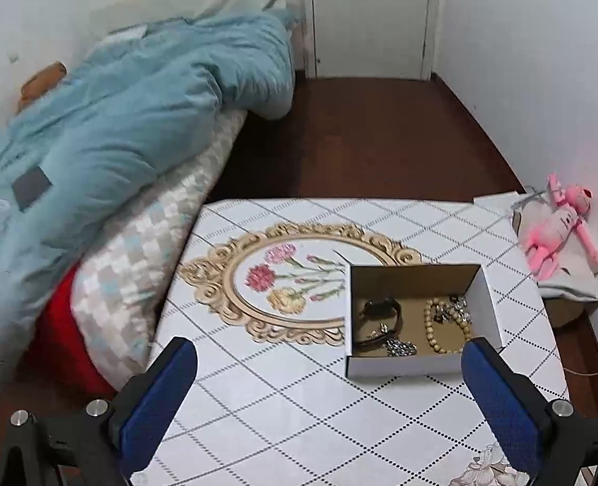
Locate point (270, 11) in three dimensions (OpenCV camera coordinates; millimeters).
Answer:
(-194, -1310, 1488)

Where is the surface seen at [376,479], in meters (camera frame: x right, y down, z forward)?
(0.076, 0.251, 0.268)

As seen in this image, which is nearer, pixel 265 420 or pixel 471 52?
pixel 265 420

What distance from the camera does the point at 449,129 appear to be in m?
1.54

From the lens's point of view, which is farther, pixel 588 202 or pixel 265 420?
pixel 588 202

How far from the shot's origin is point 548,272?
64.8 centimetres

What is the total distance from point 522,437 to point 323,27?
2303 mm

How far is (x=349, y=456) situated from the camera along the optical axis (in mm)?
290

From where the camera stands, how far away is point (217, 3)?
1.58 meters

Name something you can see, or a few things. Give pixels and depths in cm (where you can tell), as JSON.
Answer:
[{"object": "patterned table", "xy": [304, 424], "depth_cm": 32.0}, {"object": "open cardboard box", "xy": [488, 309], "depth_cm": 32.8}, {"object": "black wristband", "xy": [378, 312], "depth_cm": 39.2}, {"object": "silver chain", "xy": [400, 348]}, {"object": "teal duvet", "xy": [87, 151], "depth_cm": 45.5}, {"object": "tan bead bracelet", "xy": [431, 339]}]

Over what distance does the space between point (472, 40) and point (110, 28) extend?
7.762ft

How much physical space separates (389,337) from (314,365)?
99mm

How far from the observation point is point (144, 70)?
0.94 m

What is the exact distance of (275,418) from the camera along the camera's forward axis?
1.072 feet

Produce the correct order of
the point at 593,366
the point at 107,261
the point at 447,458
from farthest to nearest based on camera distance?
the point at 593,366 > the point at 107,261 > the point at 447,458

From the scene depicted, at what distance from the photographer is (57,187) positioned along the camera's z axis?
0.41m

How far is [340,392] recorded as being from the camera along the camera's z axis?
0.34 m

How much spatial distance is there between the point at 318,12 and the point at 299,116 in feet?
2.69
